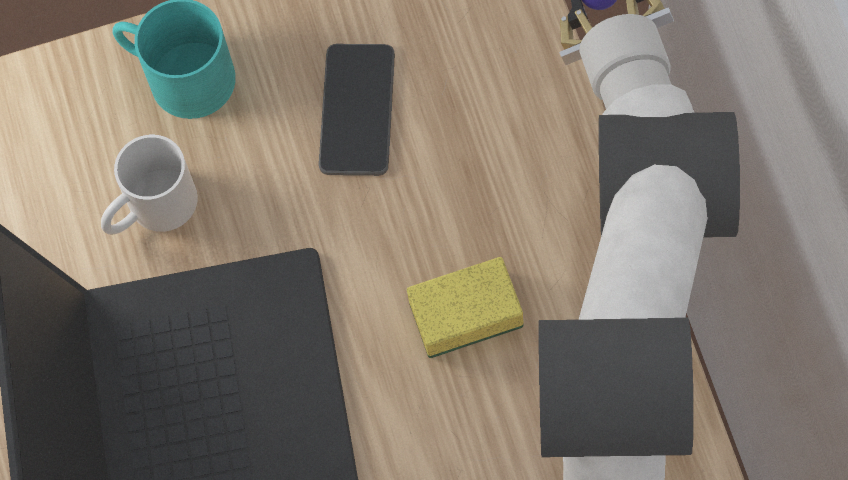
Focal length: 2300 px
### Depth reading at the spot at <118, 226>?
2.28 m

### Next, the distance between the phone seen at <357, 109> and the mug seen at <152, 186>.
0.22 m

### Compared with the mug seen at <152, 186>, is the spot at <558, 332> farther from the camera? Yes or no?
no

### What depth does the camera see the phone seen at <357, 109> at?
2.34 m

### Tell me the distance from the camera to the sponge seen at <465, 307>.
2.21 m

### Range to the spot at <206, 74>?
2.28 m

